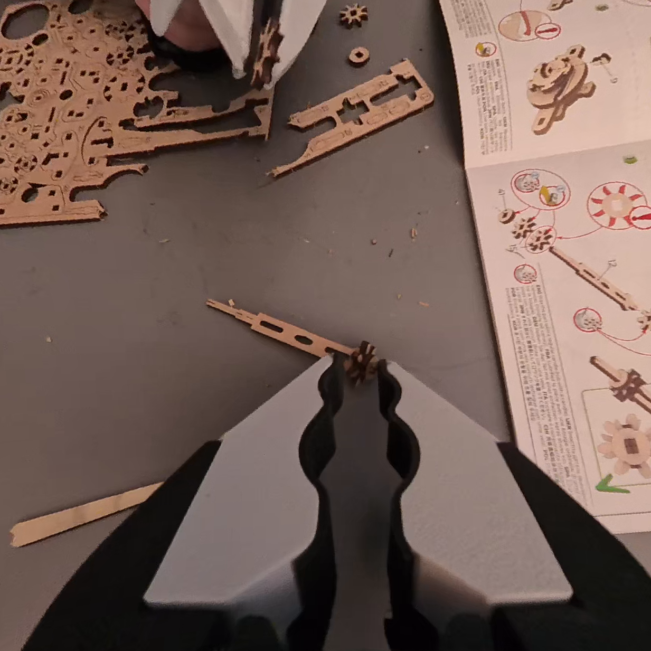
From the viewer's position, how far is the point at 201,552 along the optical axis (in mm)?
68

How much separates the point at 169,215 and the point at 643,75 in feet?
0.699

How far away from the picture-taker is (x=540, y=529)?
0.066 m

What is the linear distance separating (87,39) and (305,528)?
318mm

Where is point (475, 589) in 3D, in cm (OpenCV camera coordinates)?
(2.3, 4.0, 5.7)

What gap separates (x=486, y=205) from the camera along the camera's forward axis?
0.182 meters

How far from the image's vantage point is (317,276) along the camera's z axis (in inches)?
7.42

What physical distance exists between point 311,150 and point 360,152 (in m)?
0.023

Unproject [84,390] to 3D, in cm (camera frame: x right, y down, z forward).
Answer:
(-10.0, 2.9, 18.9)

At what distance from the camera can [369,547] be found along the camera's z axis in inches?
5.32

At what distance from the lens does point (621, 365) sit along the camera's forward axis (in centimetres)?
14.2

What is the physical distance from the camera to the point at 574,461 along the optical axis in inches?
5.18

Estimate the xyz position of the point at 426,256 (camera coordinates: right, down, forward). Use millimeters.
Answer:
(43, -28, 181)

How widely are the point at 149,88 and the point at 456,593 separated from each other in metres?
0.279

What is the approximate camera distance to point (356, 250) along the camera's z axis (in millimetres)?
190

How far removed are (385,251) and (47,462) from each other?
163 millimetres

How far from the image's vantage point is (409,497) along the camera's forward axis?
0.075 m
